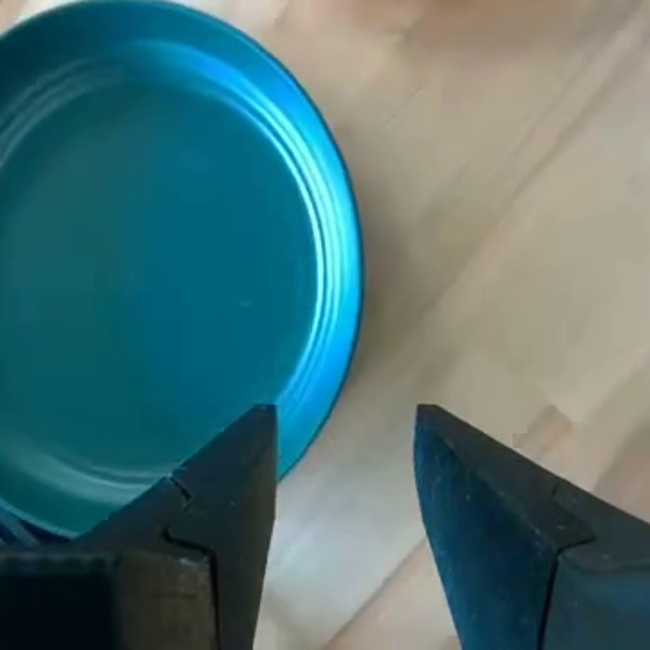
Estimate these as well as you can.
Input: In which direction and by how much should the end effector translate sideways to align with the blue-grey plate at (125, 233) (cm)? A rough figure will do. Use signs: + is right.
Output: -8
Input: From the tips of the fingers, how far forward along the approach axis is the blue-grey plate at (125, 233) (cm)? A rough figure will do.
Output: 14
